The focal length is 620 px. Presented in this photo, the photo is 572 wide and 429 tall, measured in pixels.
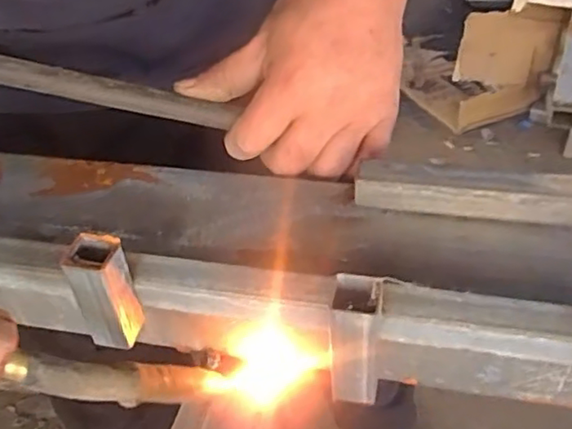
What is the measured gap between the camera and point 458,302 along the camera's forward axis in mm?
276

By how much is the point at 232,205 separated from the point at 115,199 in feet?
0.230

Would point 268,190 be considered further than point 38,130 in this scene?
No

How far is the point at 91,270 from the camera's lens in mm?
269

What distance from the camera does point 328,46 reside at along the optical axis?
347 millimetres

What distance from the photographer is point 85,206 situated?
0.357 metres

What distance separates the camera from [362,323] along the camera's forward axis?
247mm

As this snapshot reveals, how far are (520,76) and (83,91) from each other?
1.615 metres

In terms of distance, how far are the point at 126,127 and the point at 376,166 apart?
25.2 centimetres

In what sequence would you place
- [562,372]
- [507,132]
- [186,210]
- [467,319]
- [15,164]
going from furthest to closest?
[507,132] > [15,164] > [186,210] > [562,372] > [467,319]

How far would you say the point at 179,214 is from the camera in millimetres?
346

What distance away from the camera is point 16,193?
14.50 inches

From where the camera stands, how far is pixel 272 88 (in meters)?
0.350

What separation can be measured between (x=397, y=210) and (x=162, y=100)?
0.507 ft

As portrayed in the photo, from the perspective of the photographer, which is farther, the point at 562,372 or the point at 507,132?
the point at 507,132

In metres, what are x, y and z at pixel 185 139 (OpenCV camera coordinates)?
(-0.081, -0.061, 0.498)

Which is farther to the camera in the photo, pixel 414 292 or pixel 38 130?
pixel 38 130

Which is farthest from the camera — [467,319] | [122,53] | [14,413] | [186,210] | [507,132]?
[507,132]

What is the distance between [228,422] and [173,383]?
2.29 inches

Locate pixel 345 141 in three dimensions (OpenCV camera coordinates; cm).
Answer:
(3.5, -4.3, 36.4)

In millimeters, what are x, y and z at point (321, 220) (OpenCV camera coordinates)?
(19, 3, 335)

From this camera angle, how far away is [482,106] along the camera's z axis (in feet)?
5.874

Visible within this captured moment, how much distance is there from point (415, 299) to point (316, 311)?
0.150ft
